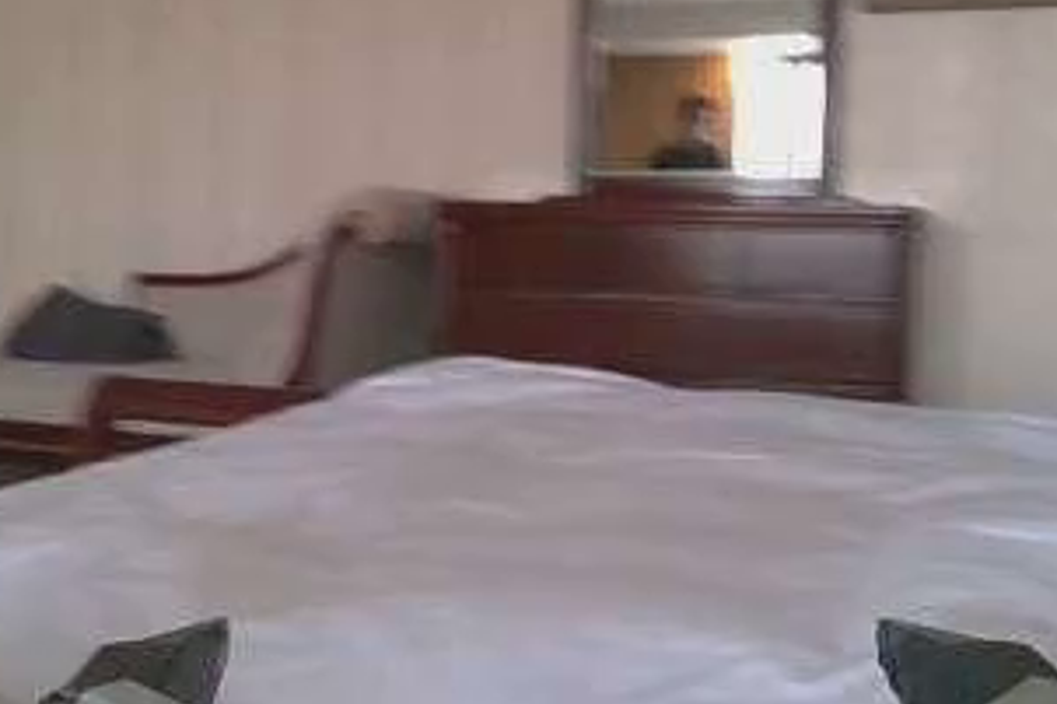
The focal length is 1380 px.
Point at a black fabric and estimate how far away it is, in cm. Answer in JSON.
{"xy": [68, 323], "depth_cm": 401.1}
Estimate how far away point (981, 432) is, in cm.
145.5
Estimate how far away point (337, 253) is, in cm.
325.2
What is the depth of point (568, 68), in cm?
378.2
